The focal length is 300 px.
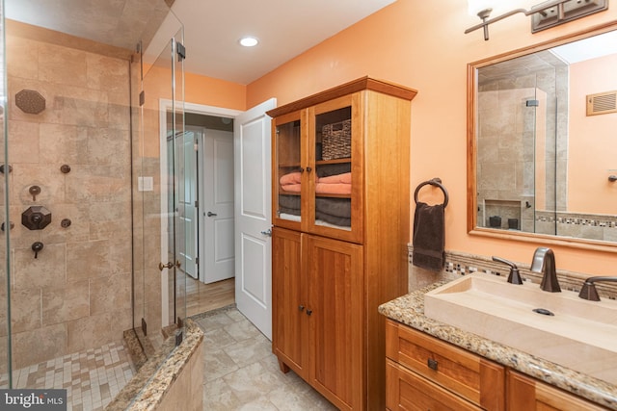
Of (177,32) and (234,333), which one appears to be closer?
(177,32)

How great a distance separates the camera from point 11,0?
1.63 meters

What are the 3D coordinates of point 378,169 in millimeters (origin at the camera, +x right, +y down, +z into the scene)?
(346, -177, 1492)

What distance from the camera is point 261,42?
87.1 inches

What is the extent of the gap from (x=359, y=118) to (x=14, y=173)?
7.29 feet

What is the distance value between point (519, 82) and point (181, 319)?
2038mm

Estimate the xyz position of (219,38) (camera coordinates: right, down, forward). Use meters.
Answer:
(-0.63, -1.19, 2.14)

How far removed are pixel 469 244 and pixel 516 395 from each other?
28.1 inches

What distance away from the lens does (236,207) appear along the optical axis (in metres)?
3.02

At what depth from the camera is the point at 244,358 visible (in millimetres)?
2293

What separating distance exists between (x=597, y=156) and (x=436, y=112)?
67 centimetres

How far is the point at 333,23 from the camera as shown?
1951 millimetres

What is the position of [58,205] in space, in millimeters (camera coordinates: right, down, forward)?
(-1769, 0, 2131)

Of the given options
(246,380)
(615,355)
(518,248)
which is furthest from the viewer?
(246,380)

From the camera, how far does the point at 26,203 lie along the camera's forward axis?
6.60 ft

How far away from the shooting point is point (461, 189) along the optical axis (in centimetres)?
148

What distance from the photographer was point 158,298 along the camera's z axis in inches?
82.3

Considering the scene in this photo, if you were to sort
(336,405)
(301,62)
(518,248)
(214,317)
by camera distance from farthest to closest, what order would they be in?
(214,317), (301,62), (336,405), (518,248)

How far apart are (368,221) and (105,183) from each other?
2046mm

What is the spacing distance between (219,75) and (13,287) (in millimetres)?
2256

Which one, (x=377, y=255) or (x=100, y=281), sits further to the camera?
(x=100, y=281)

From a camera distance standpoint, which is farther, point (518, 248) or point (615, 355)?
point (518, 248)

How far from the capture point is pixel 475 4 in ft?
4.33
